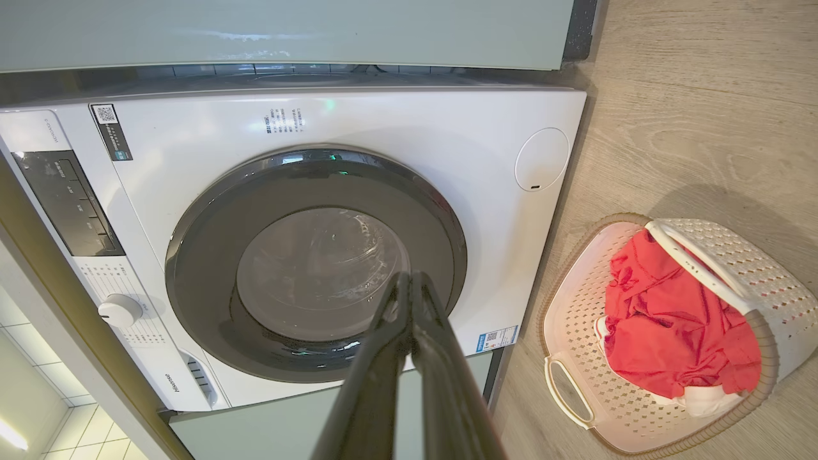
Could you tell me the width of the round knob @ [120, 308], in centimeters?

Roughly 5.3 cm

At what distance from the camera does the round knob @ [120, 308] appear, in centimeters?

Roughly 46.1 cm

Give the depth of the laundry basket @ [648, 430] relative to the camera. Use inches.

Roughly 15.5 in

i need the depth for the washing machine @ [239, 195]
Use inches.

Roughly 16.1 in

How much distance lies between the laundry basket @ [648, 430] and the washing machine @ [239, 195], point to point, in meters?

Roughly 0.617 m

